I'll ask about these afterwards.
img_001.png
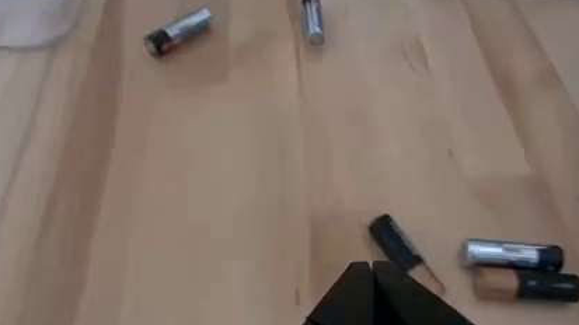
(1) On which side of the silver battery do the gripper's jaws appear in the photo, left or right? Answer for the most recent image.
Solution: Right
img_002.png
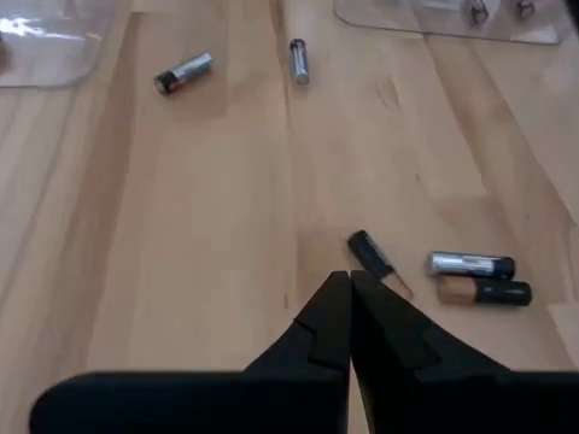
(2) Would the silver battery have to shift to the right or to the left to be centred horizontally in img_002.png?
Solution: Right
